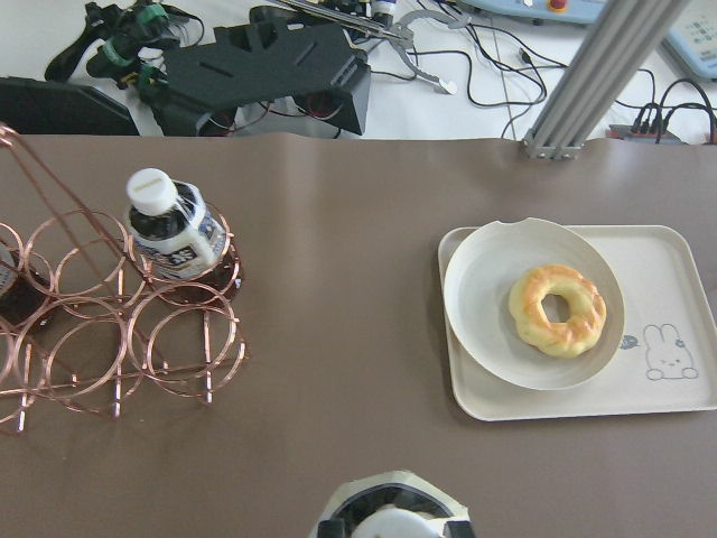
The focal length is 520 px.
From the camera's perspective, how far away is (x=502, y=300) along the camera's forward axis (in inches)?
22.92

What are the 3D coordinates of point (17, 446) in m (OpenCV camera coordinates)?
(-0.319, 0.163, 0.484)

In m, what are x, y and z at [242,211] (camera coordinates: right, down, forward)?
(-0.136, -0.071, 0.609)

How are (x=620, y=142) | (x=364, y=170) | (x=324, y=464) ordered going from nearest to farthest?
1. (x=324, y=464)
2. (x=364, y=170)
3. (x=620, y=142)

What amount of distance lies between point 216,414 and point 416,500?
14.61 inches

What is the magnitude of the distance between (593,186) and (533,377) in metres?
0.275

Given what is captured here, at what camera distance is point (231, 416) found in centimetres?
51.2

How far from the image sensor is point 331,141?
66.0 cm

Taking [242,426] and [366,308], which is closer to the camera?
[242,426]

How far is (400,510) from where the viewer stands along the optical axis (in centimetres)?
16.5

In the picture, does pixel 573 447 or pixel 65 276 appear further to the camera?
pixel 65 276

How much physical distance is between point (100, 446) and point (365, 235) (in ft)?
1.137

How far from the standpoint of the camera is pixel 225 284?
50.5cm

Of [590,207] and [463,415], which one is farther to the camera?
[590,207]

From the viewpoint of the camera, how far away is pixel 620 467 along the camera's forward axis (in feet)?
1.710

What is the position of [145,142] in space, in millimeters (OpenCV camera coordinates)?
(-262, -158, 639)

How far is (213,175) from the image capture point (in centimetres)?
62.7

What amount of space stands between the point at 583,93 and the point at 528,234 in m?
0.164

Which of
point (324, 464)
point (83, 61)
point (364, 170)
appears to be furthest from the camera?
point (83, 61)

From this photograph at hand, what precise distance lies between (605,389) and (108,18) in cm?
80.5

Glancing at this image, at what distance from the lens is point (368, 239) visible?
1.989 feet

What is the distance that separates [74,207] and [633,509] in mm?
672

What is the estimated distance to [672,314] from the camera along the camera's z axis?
0.597 meters
